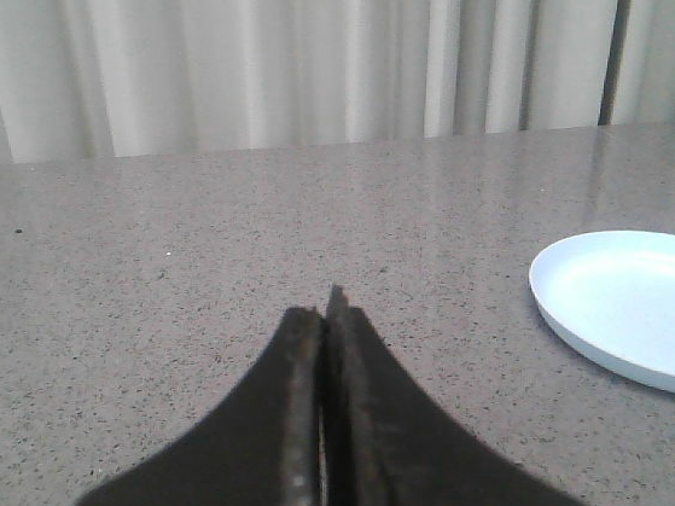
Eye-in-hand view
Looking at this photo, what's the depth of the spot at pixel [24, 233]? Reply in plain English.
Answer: The estimated depth of the spot at pixel [24, 233] from the camera is 56.7 centimetres.
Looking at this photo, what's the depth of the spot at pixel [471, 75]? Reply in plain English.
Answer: The estimated depth of the spot at pixel [471, 75] from the camera is 77.2 centimetres.
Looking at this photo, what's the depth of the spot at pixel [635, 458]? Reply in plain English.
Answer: The estimated depth of the spot at pixel [635, 458] from the camera is 31.5 centimetres.
